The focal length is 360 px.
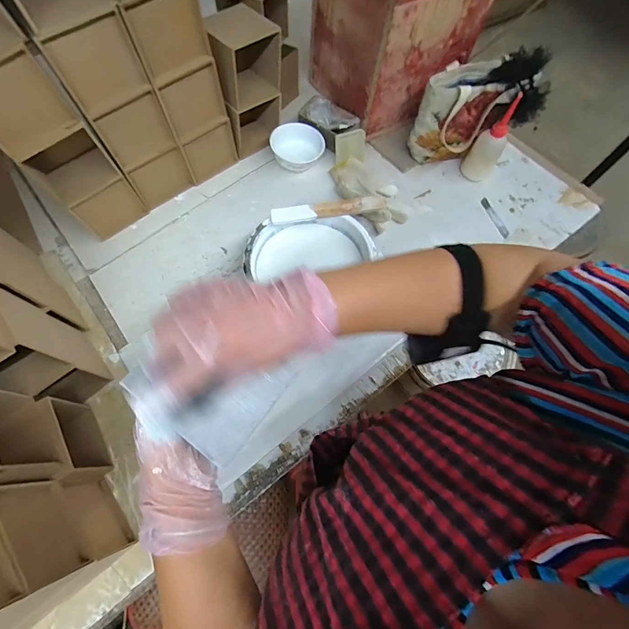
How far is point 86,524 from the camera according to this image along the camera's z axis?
1.465ft

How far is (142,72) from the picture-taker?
529mm

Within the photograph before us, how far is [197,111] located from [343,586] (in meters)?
0.706

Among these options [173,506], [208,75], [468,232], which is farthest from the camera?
[468,232]

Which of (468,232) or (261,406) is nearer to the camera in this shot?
(261,406)

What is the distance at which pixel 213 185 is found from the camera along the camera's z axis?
0.755m

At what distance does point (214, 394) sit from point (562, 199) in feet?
2.850

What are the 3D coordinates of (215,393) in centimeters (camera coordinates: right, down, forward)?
(-7.0, 5.5, 25.0)

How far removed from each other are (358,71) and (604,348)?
2.403ft

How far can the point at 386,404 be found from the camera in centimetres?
125.9

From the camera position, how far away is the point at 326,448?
17.81 inches

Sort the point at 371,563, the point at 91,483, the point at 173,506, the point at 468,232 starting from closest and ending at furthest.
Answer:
1. the point at 371,563
2. the point at 173,506
3. the point at 91,483
4. the point at 468,232

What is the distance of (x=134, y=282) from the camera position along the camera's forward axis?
0.672 meters

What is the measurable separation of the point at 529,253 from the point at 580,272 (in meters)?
0.055

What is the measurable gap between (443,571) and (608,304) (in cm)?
18.2

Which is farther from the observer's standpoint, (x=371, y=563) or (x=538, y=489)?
(x=371, y=563)

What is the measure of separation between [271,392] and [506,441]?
0.187 m

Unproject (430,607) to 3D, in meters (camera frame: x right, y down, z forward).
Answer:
(0.058, 0.148, 0.188)

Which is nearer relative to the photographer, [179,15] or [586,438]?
[586,438]

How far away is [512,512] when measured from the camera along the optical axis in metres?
0.193

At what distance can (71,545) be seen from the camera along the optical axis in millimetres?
410

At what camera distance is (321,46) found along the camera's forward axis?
780 mm

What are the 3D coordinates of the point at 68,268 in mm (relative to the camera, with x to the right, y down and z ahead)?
(-488, -92, 691)
